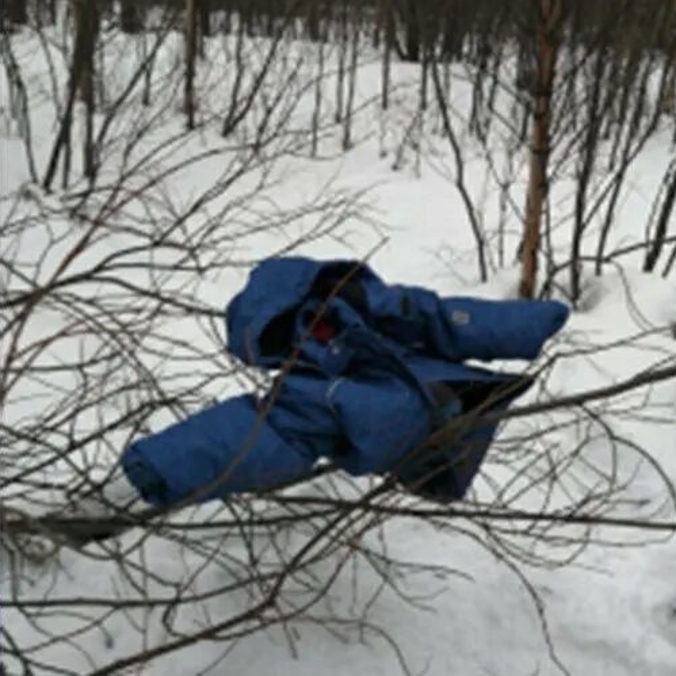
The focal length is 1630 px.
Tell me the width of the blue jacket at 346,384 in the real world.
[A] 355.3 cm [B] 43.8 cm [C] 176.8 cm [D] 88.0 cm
[B] 43.8 cm
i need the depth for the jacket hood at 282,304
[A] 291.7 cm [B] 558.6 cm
[A] 291.7 cm
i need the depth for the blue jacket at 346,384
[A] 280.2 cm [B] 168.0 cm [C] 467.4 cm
[A] 280.2 cm
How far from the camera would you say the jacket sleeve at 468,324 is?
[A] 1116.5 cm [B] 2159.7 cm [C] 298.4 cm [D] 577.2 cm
[C] 298.4 cm
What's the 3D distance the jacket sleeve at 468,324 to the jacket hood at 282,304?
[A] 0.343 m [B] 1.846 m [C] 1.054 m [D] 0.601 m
[A] 0.343 m
